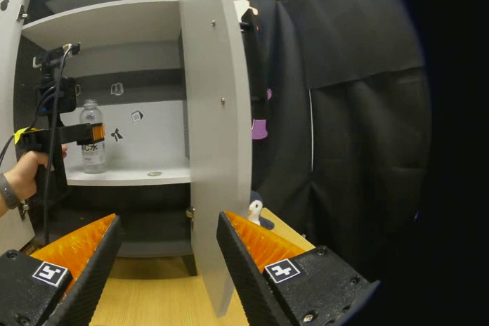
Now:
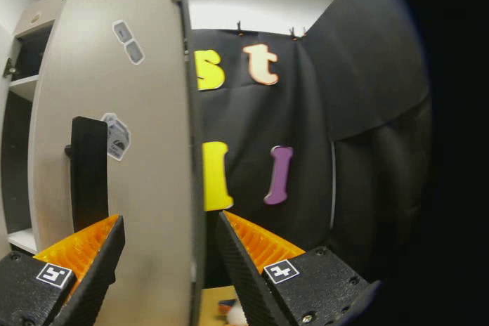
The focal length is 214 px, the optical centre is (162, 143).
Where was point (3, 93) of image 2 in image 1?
[17, 35]
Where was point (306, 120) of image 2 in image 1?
[284, 68]
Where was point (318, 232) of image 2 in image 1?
[301, 173]
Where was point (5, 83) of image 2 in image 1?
[18, 26]
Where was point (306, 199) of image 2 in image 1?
[287, 140]
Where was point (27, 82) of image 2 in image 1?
[42, 25]
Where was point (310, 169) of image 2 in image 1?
[289, 111]
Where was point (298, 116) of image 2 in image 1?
[276, 65]
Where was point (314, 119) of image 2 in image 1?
[291, 68]
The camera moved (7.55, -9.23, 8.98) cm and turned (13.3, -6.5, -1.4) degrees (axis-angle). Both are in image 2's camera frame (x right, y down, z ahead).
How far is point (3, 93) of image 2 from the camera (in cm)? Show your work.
Match in image 1: (17, 35)
Lens distortion: too large to triangulate
Depth by eye ≈ 42.6 cm
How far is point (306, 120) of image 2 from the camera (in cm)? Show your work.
Match in image 1: (284, 68)
Lens distortion: too large to triangulate
Depth by eye ≈ 79.6 cm
